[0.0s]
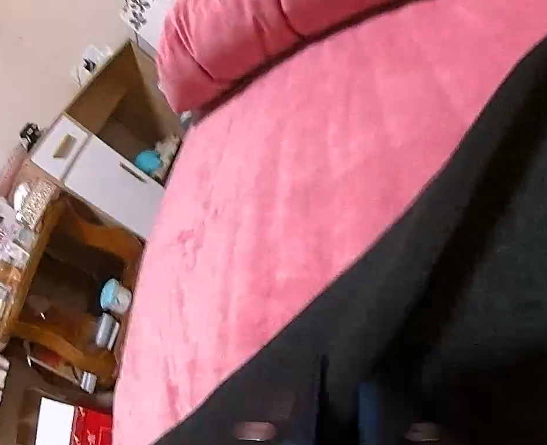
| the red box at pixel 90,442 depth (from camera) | 0.86 meters |
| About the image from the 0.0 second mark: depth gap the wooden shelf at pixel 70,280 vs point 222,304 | 1.10 meters |
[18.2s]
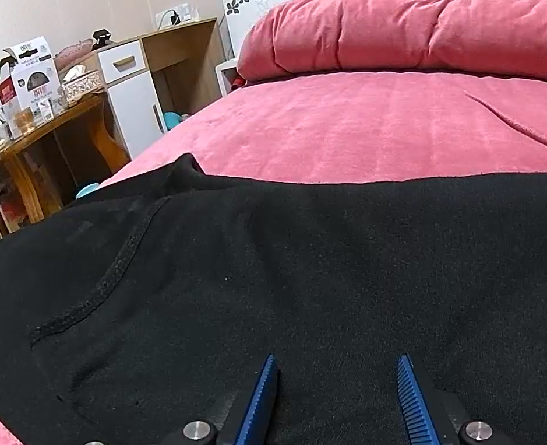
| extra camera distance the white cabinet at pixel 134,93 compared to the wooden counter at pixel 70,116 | 0.34 meters |
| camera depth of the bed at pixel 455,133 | 0.31 meters |
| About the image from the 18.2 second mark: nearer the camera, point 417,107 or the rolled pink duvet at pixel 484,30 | point 417,107 |
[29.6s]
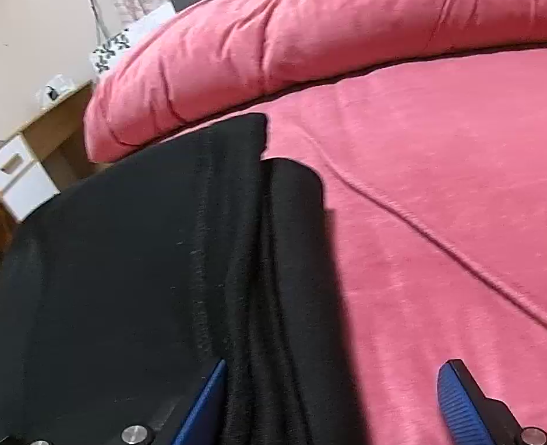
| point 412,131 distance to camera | 0.28 meters |
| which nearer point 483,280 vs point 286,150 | point 483,280 |
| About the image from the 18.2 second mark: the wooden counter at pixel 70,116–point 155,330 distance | 1.33 meters |
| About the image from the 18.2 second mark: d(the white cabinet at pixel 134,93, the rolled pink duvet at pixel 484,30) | 1.46 meters |
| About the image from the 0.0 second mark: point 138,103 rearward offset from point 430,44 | 1.72 meters |
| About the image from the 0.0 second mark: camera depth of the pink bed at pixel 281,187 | 0.32 meters |
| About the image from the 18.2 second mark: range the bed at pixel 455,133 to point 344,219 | 0.21 meters |
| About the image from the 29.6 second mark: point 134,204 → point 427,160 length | 0.20 meters |
